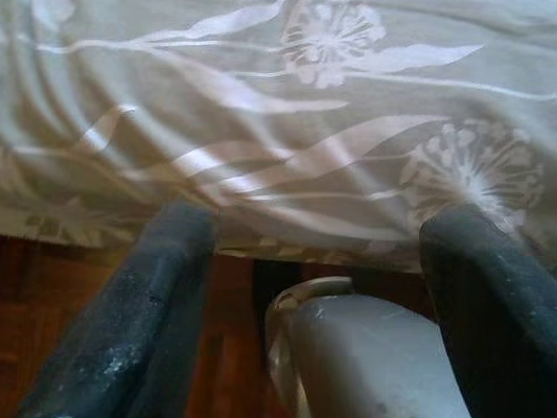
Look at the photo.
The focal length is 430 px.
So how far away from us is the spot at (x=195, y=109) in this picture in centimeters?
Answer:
22.5 cm.
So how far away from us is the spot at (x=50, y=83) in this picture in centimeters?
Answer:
22.2 cm.
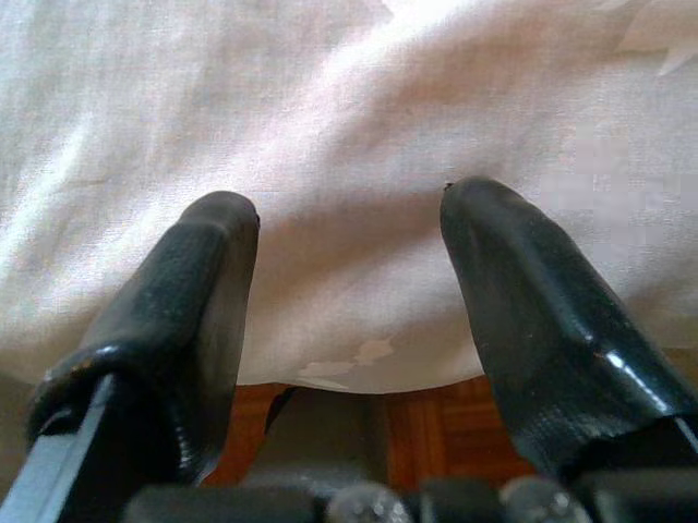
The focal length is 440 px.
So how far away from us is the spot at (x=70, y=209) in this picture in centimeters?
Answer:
13.6 cm.
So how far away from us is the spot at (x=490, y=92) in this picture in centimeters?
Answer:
11.6 cm.
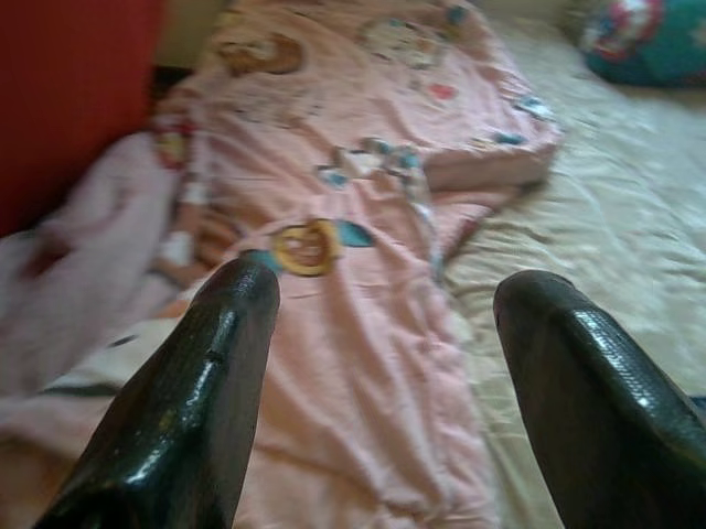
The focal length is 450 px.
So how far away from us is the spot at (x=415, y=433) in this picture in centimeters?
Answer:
34.8 cm.
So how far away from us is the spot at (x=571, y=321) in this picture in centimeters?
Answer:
7.4 cm.
